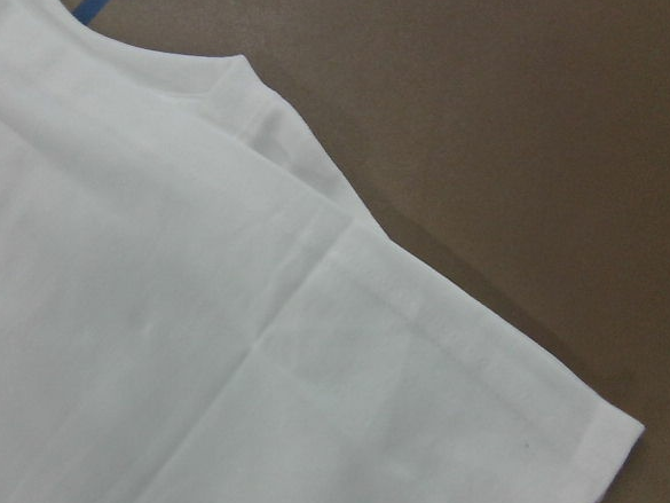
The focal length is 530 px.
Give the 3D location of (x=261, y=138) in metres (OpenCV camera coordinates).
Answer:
(-0.029, -0.045, 0.211)

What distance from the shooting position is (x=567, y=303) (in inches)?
7.79

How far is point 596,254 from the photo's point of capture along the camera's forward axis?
199 millimetres

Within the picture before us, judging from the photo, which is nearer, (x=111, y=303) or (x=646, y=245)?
(x=646, y=245)

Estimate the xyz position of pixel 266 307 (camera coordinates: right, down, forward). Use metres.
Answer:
(-0.027, 0.022, 0.207)

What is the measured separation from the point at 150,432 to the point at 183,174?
4.05 inches

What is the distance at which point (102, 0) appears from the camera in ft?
0.762

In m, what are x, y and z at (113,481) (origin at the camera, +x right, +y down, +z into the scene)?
(-0.087, 0.090, 0.210)

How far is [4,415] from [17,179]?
0.321ft

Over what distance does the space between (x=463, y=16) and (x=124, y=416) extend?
0.211 meters

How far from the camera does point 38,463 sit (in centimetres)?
21.5

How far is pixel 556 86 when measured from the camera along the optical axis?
0.678ft

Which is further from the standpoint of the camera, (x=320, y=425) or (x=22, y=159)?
(x=22, y=159)

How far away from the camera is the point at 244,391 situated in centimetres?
20.6

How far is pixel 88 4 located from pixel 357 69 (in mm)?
124

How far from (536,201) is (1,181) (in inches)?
8.73

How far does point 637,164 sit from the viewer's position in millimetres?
200

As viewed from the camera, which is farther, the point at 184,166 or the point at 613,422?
the point at 184,166

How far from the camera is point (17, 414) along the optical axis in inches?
8.54

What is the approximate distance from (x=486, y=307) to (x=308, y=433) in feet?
0.268

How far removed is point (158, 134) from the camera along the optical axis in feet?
0.713
